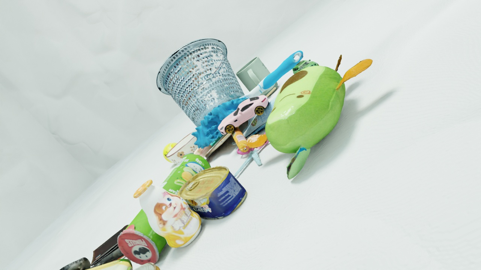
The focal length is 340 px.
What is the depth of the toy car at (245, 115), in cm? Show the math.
Edge pixels: (217, 129), (267, 98)
Physical size parallel to the image plane: about 12.1 cm
Size in pixels = sqrt((267 - 217)^2 + (129 - 98)^2) = 59 px
Depth = focal length * physical size / size in pixels = 340 * 12.1 / 59 = 69.7 cm
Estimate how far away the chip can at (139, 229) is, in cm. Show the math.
Edge pixels: (193, 153), (132, 261)
Physical size parallel to the image plane: about 22.6 cm
Size in pixels = sqrt((193 - 132)^2 + (261 - 153)^2) = 124 px
Depth = focal length * physical size / size in pixels = 340 * 22.6 / 124 = 62.0 cm
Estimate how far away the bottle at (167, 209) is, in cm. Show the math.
Edge pixels: (139, 187), (193, 240)
Physical size parallel to the image plane: about 11.3 cm
Size in pixels = sqrt((193 - 139)^2 + (240 - 187)^2) = 76 px
Depth = focal length * physical size / size in pixels = 340 * 11.3 / 76 = 50.6 cm
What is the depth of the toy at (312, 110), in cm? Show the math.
Edge pixels: (363, 59), (294, 177)
Physical size parallel to the image plane: about 20.7 cm
Size in pixels = sqrt((363 - 294)^2 + (177 - 59)^2) = 137 px
Depth = focal length * physical size / size in pixels = 340 * 20.7 / 137 = 51.4 cm
